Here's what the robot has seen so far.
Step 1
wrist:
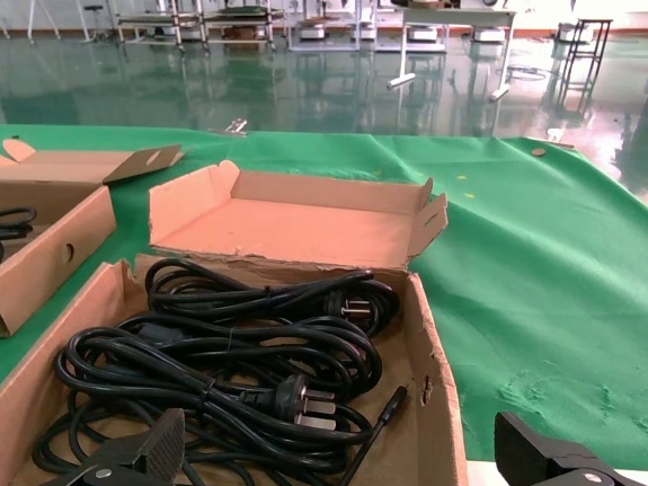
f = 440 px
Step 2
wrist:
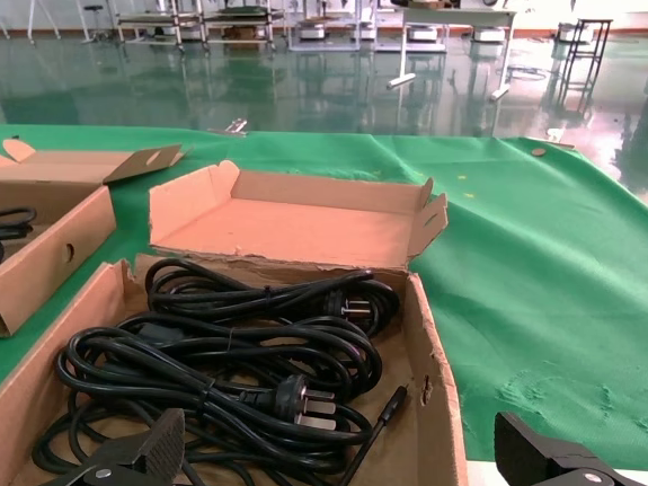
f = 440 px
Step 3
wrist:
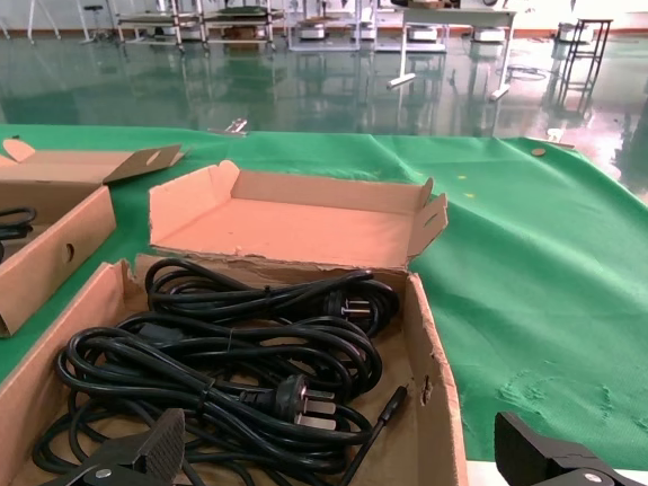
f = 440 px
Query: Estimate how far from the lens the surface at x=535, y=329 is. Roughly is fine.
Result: 34 centimetres.
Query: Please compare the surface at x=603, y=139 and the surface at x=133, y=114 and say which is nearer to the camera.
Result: The surface at x=603, y=139.
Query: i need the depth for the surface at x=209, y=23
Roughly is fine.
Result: 446 centimetres.
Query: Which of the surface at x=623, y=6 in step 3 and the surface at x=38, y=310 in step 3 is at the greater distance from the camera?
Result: The surface at x=623, y=6 in step 3.
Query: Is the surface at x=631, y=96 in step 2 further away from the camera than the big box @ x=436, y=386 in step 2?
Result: Yep.
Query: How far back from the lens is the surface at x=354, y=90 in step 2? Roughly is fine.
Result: 327 centimetres.
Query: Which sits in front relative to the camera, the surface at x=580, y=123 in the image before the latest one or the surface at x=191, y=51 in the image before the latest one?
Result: The surface at x=580, y=123 in the image before the latest one.
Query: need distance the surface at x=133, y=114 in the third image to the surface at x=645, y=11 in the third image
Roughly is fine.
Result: 437 centimetres.
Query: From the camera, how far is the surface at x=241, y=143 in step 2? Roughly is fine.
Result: 68 centimetres.
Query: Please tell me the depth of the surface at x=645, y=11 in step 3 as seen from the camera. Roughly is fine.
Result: 383 centimetres.
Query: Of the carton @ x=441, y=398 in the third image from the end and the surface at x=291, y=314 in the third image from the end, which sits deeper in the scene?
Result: The surface at x=291, y=314 in the third image from the end.
